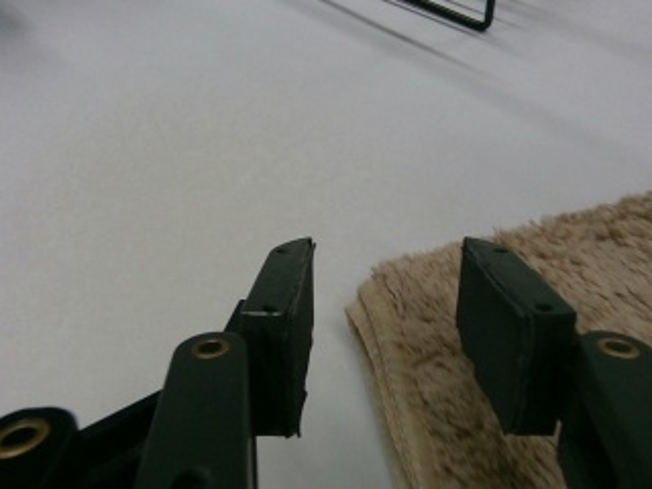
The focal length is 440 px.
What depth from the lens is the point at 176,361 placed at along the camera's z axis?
0.217 ft

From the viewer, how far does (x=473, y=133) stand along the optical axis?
178 millimetres

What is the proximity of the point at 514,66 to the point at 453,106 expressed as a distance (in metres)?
0.039

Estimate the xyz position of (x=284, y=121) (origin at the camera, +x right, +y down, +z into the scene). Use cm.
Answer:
(-1.8, -5.5, 20.0)

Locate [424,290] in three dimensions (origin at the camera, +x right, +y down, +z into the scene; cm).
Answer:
(2.8, 1.3, 12.2)

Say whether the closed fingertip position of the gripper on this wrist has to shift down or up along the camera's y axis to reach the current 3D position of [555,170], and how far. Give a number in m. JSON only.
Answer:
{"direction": "up", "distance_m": 0.035}

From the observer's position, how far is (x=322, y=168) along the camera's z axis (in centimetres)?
18.1

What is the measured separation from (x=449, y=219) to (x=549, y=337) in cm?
9.6

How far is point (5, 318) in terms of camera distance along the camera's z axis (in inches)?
6.48

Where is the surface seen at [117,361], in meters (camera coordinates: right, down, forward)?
(-0.068, 0.038, 0.148)

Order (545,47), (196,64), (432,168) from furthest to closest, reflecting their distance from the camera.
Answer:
(196,64), (545,47), (432,168)

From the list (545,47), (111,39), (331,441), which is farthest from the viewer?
(111,39)

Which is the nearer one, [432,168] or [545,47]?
[432,168]

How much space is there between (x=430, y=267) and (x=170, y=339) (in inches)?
3.50

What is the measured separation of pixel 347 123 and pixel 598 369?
155 mm

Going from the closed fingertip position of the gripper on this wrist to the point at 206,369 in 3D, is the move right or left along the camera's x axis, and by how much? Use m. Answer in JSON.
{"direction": "left", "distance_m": 0.032}

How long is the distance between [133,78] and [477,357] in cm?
22.9

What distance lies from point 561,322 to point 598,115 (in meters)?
0.147

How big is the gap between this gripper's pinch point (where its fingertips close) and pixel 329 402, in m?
0.045

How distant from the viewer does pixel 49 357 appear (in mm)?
153

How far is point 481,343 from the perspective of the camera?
0.080 metres

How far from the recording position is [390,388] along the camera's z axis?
11.5 centimetres

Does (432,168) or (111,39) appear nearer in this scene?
(432,168)

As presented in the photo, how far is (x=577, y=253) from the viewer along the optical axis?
126 millimetres

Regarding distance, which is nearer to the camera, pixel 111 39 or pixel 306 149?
pixel 306 149

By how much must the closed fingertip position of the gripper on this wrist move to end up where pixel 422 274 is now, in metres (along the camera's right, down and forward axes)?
(0.012, 0.002, 0.010)

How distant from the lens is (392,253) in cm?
15.3
